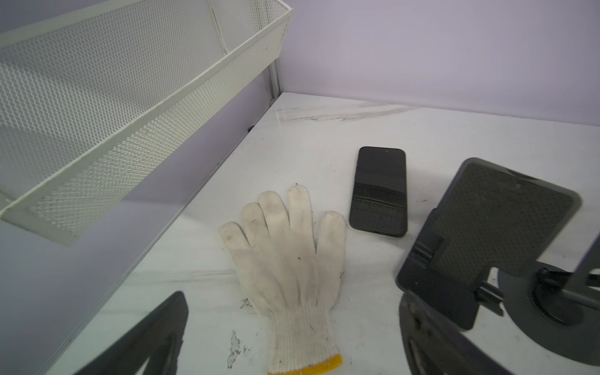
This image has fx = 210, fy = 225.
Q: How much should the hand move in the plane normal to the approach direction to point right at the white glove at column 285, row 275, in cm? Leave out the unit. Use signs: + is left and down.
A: (1.2, 10.9)
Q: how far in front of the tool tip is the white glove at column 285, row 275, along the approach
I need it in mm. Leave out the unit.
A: 111
